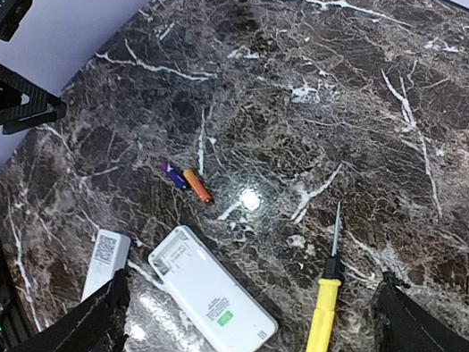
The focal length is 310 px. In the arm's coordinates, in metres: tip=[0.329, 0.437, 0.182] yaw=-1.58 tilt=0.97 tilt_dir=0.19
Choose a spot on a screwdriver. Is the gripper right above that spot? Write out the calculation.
Screwdriver: at (323, 315)
Where the gripper would land: (305, 298)
Offset right in the image ≈ 0.017 m
Offset up in the image ≈ -0.016 m
Image right, in the arm's axes = (cos(yaw), sin(yaw)) = (cos(-1.58), sin(-1.58)) = (-0.009, -1.000)
Image up, in the arm's axes = (-sin(yaw), cos(yaw)) = (1.000, -0.009)
Move = offset right × image right + offset up × image up = 0.017 × (-0.009, -1.000) + (-0.016) × (1.000, -0.009) = (-0.016, -0.017) m
Target = tip + move = (0.329, 0.437) + (-0.016, -0.017) = (0.313, 0.420) m
Length of the move = √((-0.016)² + (-0.017)²) = 0.023 m
Lined up (within 0.02 m)? 0.023 ≥ 0.02, so no
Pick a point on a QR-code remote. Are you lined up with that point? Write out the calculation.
QR-code remote: at (105, 247)
Where the gripper would land: (305, 298)
Offset right in the image ≈ -0.202 m
Offset up in the image ≈ 0.045 m
Image right, in the arm's axes = (cos(yaw), sin(yaw)) = (cos(-1.58), sin(-1.58)) = (-0.009, -1.000)
Image up, in the arm's axes = (-sin(yaw), cos(yaw)) = (1.000, -0.009)
Move = offset right × image right + offset up × image up = -0.202 × (-0.009, -1.000) + 0.045 × (1.000, -0.009) = (0.047, 0.202) m
Target = tip + move = (0.329, 0.437) + (0.047, 0.202) = (0.376, 0.639) m
Length of the move = √(0.047² + 0.202²) = 0.207 m
Lined up (within 0.02 m)? 0.207 ≥ 0.02, so no
